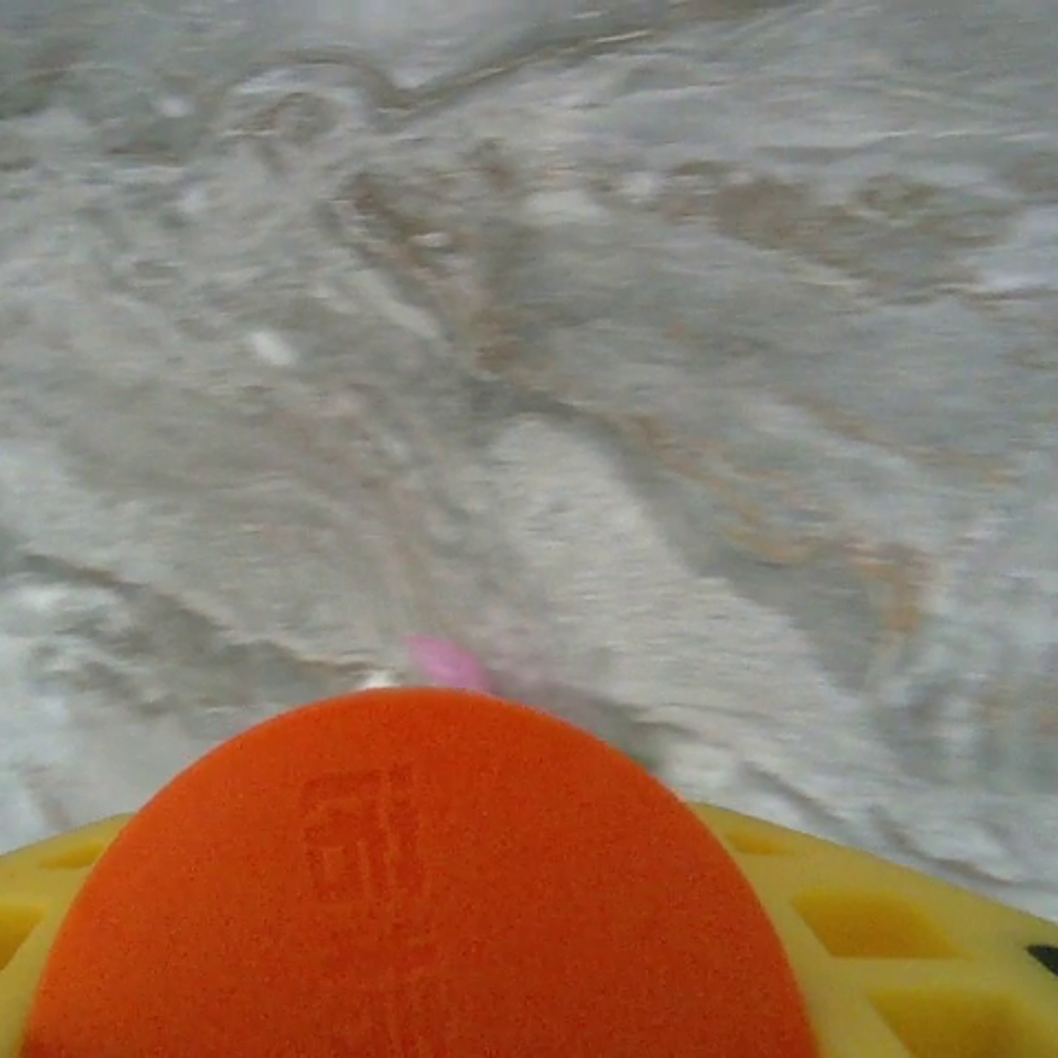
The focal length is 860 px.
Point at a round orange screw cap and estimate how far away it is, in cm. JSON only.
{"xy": [393, 871], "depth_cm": 6.0}
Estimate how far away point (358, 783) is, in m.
0.065
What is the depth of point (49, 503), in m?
0.490
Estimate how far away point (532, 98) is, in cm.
37.7
